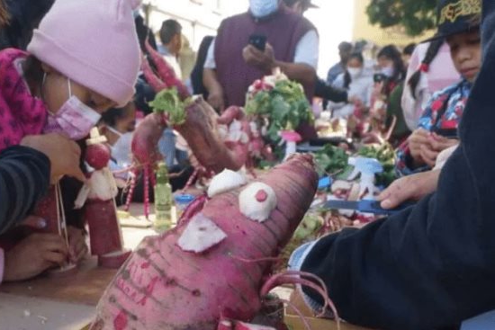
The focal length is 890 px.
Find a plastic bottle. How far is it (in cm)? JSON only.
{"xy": [163, 200], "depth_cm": 187.4}
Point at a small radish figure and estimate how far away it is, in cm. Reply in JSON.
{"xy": [102, 205], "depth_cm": 165.9}
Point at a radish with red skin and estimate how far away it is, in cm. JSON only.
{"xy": [184, 322], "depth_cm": 91.5}
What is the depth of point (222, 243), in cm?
93.9
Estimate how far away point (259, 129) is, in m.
2.290
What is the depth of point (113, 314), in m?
0.931
